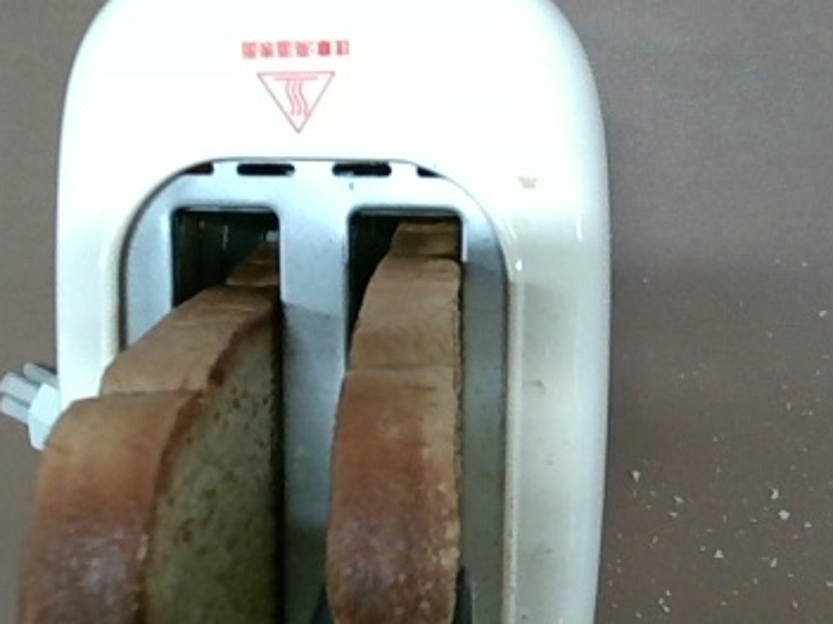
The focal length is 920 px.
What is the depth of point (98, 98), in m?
0.204
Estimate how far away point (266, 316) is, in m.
0.201
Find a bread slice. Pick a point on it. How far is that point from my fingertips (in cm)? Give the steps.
Where the fingertips would meet: pixel (396, 621), depth ≈ 16.4 cm
Bread slice: pixel (395, 463), depth ≈ 13.3 cm
Ahead = object depth - fingertip depth = 13.3 - 16.4 = -3.1 cm
Right of the fingertips ≈ 0.2 cm
Down from the fingertips ≈ -3.5 cm
Total distance = √(ahead² + right² + down²) = √((-3.1)² + 0.2² + (-3.5)²) = 4.7 cm
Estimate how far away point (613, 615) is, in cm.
37.0
